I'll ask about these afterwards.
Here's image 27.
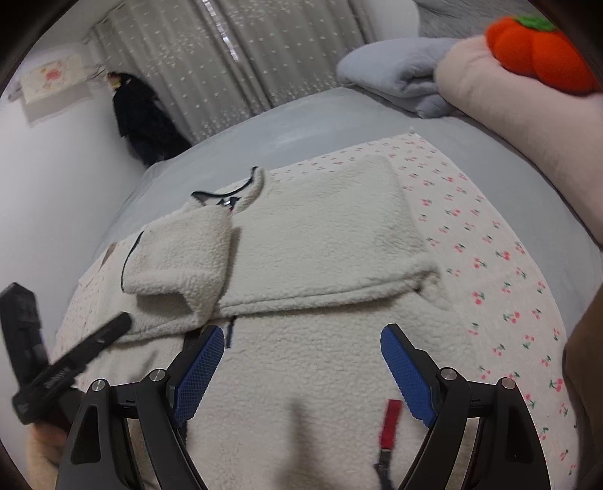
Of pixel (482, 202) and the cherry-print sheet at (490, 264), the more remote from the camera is pixel (482, 202).
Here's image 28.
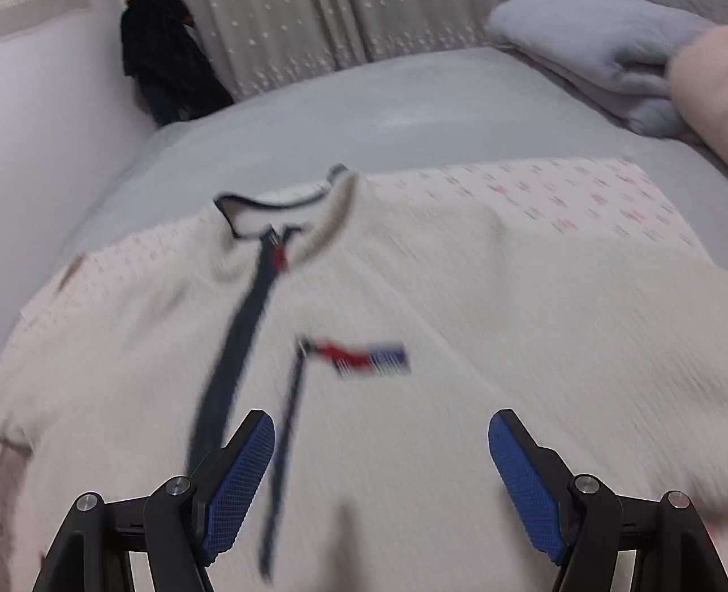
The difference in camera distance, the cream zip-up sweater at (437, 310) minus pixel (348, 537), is 7.8 cm.
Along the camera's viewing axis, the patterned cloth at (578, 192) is 27.5 cm out.
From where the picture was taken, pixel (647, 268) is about 19.6 cm away.
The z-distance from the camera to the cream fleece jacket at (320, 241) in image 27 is 24.4 cm.
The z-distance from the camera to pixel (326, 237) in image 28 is 27.3 cm.
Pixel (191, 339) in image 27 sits 24.2 cm from the camera.
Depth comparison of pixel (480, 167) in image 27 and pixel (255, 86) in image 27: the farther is pixel (255, 86) in image 27.
